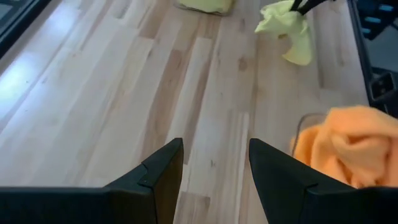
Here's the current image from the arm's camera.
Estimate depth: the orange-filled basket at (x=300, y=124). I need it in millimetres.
362
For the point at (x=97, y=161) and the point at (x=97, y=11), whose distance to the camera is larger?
point at (x=97, y=11)
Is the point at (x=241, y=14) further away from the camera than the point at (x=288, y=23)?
yes
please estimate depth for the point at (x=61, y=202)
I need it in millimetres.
34
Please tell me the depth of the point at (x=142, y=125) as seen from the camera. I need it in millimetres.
348
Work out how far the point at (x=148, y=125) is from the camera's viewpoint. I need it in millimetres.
348
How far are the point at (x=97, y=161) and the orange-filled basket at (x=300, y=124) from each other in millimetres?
350
